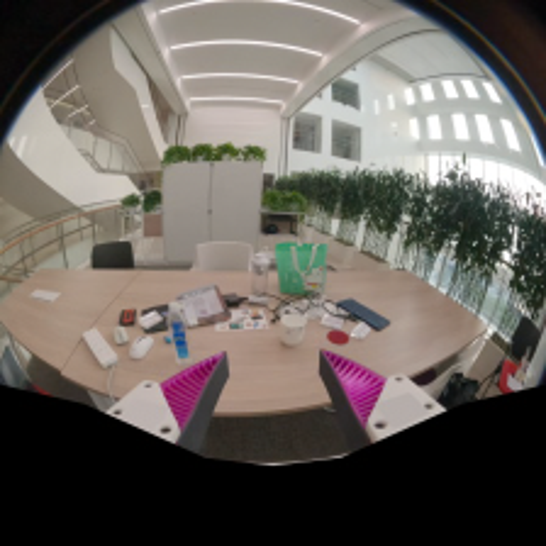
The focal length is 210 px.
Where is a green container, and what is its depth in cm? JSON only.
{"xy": [296, 266], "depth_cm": 106.3}
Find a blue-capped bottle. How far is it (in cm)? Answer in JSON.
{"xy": [176, 337], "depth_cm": 54.7}
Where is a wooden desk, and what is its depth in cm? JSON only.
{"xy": [244, 366], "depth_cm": 60.4}
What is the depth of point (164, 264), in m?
3.12
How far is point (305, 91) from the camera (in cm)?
502.8
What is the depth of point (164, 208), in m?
2.86
